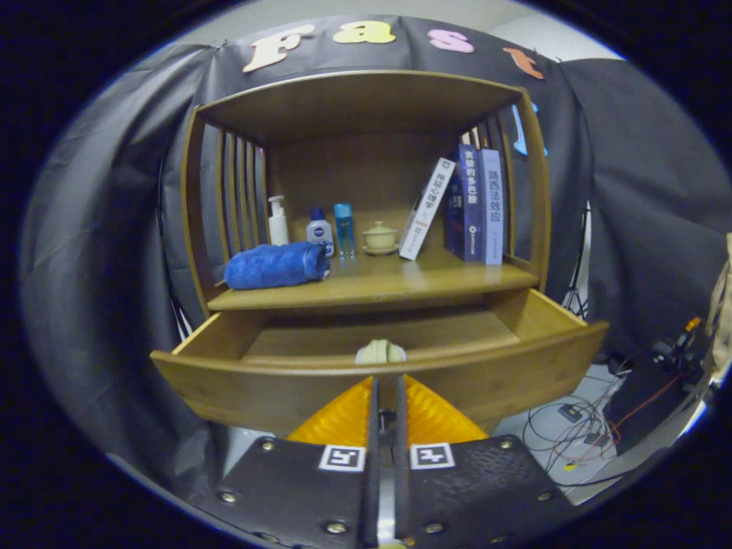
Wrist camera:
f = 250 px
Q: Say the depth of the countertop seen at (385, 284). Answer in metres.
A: 0.374
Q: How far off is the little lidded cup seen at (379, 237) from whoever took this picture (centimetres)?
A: 56.3
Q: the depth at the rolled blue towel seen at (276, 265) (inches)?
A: 15.3
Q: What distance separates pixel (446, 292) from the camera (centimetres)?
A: 33.2
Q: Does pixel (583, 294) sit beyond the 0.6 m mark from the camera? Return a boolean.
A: True
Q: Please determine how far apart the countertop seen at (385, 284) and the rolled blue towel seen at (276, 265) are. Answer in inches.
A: 7.0
